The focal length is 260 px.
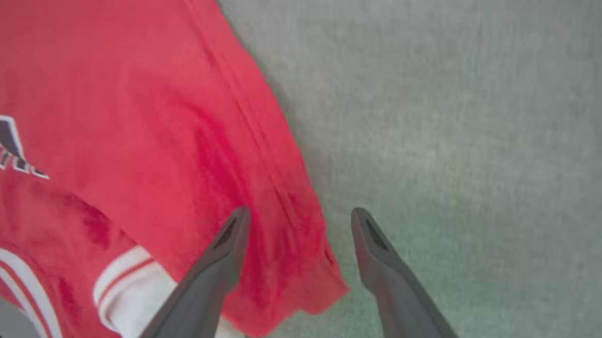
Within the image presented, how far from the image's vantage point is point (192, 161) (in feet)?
0.42

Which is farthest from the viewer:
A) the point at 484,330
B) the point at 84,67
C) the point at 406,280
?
the point at 84,67

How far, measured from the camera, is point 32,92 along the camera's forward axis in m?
0.14

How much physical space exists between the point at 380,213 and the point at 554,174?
7.8 centimetres

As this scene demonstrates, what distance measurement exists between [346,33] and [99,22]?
0.14m

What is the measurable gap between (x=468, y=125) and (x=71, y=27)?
0.22m

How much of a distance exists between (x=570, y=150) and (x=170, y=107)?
18.8cm

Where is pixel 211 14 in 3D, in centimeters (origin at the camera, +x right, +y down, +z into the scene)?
(-4.6, -7.9, 13.0)

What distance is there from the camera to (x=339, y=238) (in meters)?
0.12

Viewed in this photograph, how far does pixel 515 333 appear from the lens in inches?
4.29

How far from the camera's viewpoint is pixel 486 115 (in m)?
0.12

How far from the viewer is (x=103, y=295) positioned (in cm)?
12.1

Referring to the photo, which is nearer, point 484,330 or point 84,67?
point 484,330

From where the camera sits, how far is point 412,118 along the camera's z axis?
120mm

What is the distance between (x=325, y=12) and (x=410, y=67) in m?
0.05

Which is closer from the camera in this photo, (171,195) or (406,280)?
(406,280)

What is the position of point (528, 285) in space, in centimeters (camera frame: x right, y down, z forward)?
(9.9, 5.1, 10.9)

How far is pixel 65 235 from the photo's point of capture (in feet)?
0.46

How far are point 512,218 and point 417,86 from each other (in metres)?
0.07

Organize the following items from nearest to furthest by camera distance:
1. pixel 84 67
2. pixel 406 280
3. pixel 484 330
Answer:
1. pixel 406 280
2. pixel 484 330
3. pixel 84 67

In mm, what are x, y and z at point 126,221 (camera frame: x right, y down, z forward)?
(-89, 27, 128)

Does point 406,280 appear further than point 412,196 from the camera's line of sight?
No

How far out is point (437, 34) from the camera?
12.1 cm
